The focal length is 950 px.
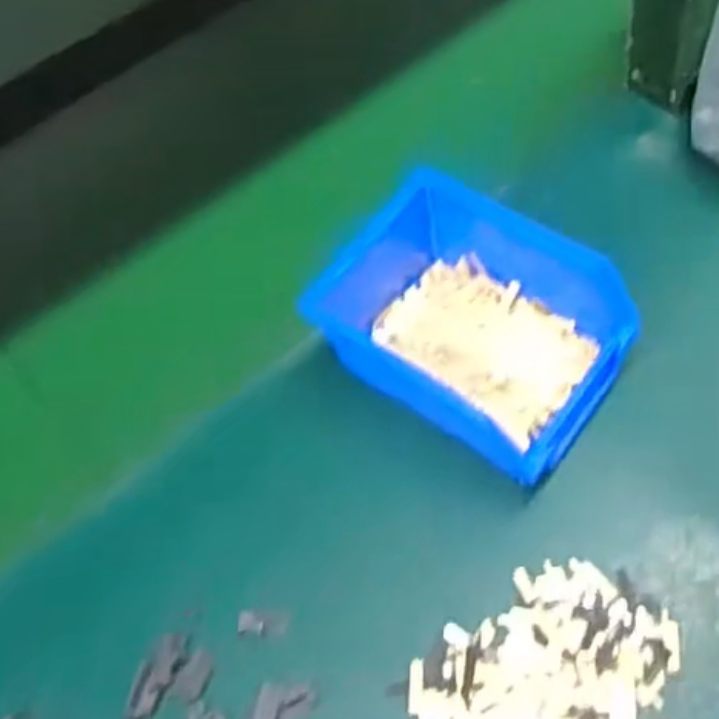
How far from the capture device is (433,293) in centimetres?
54.0

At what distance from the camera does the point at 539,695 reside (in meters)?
0.43

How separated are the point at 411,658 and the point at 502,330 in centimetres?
17.4

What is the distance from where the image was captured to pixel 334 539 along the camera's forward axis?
48.2 cm

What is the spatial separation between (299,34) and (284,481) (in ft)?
1.60

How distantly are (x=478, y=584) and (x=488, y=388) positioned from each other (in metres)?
0.10

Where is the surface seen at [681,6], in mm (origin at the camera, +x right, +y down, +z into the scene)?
(183, -201, 511)

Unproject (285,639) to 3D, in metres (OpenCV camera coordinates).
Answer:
(-0.032, 0.129, 0.464)

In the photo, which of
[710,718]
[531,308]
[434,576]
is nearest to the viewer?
[710,718]

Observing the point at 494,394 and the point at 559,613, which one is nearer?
the point at 559,613

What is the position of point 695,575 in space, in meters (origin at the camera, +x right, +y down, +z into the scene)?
(0.163, 0.104, 0.452)

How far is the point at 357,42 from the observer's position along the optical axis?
86.4 centimetres

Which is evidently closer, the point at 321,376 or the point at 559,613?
the point at 559,613

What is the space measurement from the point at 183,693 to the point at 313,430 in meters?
0.13

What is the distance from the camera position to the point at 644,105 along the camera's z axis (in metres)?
0.58

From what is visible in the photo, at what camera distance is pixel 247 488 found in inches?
19.63

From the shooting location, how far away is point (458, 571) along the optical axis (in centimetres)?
46.8

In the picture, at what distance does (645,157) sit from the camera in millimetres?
577

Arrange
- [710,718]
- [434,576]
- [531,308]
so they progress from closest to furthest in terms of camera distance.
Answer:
[710,718], [434,576], [531,308]

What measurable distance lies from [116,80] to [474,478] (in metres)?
0.47

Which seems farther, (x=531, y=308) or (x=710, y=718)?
(x=531, y=308)

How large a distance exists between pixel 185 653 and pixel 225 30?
1.748ft

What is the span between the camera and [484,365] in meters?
0.51
